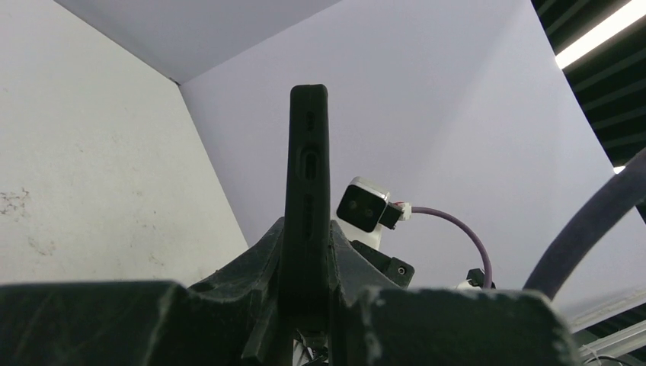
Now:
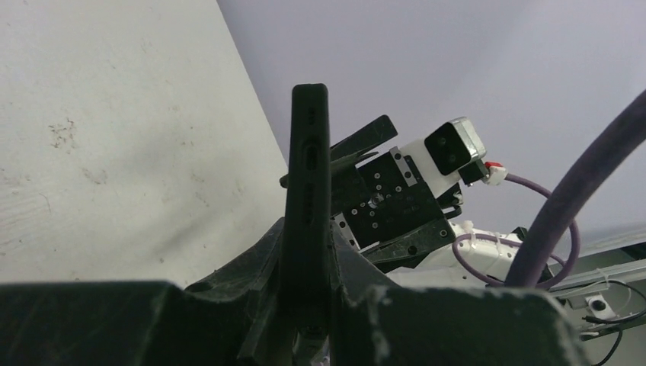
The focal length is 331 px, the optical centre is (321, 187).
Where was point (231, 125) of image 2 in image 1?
[197, 215]
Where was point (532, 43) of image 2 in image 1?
[467, 136]
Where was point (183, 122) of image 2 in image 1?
[146, 206]
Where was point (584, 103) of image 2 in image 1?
[523, 182]
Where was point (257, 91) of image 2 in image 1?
[225, 189]
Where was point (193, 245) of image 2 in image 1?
hidden
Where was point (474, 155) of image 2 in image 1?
moved
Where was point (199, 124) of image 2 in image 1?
[163, 210]
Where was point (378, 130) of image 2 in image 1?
moved
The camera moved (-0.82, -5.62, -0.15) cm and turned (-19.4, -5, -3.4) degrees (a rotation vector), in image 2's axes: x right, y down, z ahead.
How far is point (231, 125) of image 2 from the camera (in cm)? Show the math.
Same point in image 1: (197, 215)
Lens distortion: small
Without the rotation = (197, 215) rotated by (19.4, 5, 3.4) degrees = (228, 95)
Shift in y = 95 - 125 = -30 px
Pixels from centre = 95 - 187 = -92 px
Depth = (focal length * move down - pixels from centre * move ahead) / shift = (331 * (-5.62) - (-92) * (-0.15)) / (-30) = (-1860.22 - 13.8) / (-30) = -1874.02 / (-30) = 62.5 cm
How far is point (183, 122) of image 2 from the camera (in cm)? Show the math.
Same point in image 1: (146, 206)
Lens distortion: small
Without the rotation = (146, 206) rotated by (19.4, 5, 3.4) degrees = (178, 83)
Shift in y = 83 - 122 = -39 px
Pixels from centre = 83 - 187 = -104 px
Depth = (focal length * move down - pixels from centre * move ahead) / shift = (331 * (-5.62) - (-104) * (-0.15)) / (-39) = (-1860.22 - 15.6) / (-39) = -1875.82 / (-39) = 48.1 cm
